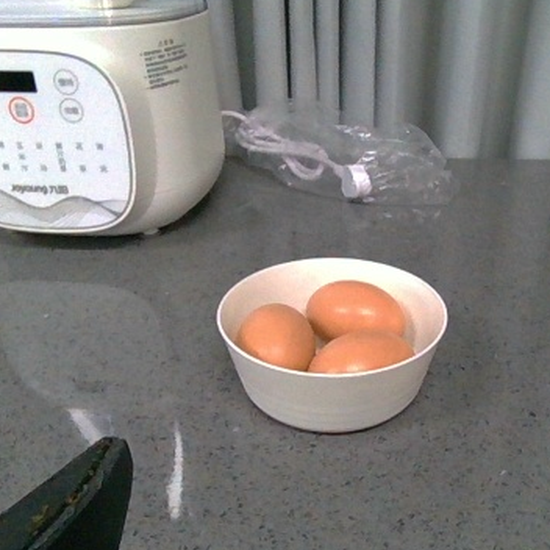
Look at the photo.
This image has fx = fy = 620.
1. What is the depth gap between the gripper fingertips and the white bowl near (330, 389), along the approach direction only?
14.7 centimeters
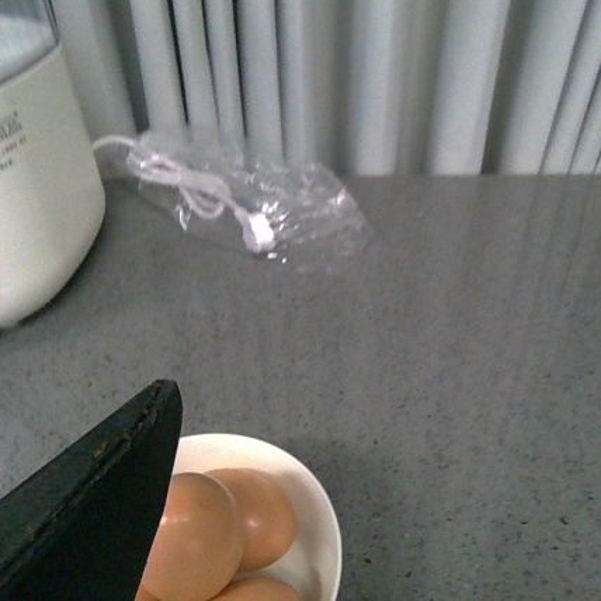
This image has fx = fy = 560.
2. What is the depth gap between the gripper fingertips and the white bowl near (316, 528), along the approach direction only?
7.6 centimeters
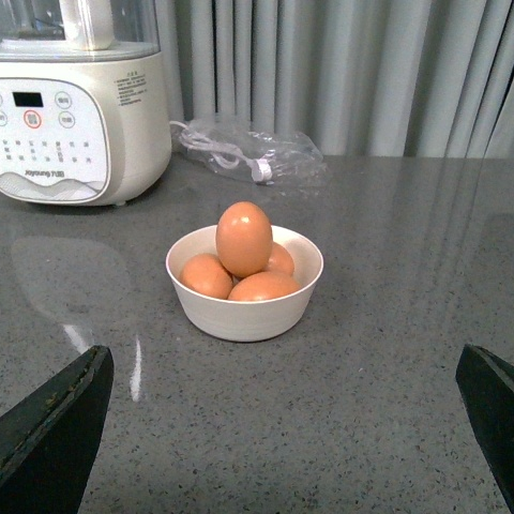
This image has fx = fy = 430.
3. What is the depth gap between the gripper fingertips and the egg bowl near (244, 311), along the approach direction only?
14.8 centimeters
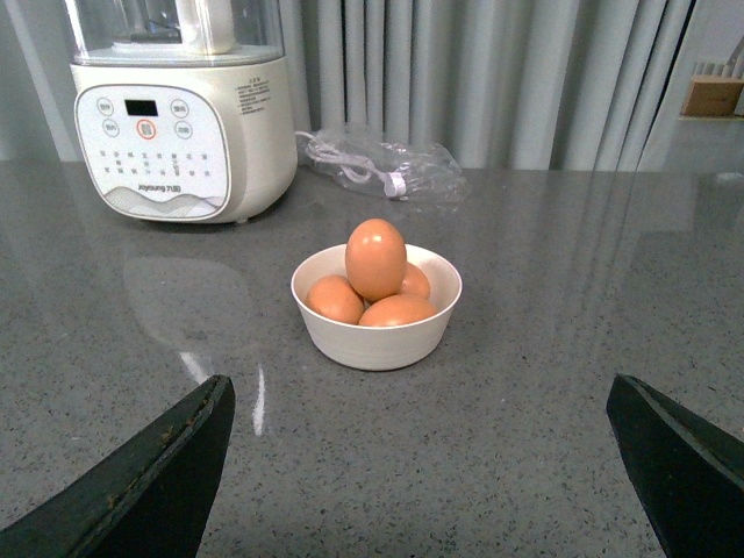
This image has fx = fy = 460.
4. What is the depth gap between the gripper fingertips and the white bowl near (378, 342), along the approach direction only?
14.9 centimeters
